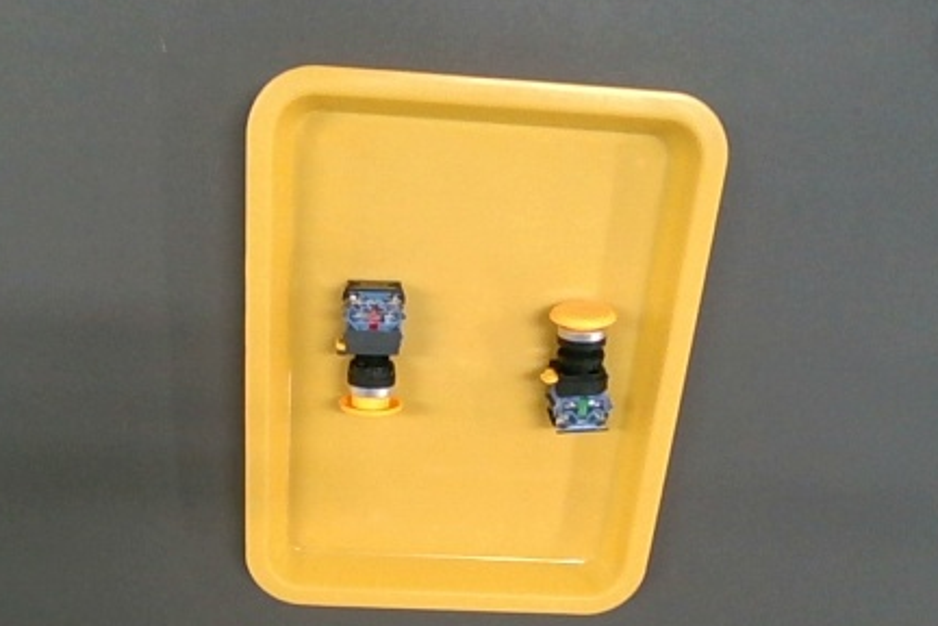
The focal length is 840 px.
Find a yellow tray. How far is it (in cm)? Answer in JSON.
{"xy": [509, 198], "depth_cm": 49.3}
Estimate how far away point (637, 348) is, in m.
0.53
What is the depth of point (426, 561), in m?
0.58
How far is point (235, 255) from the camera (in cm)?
50.2
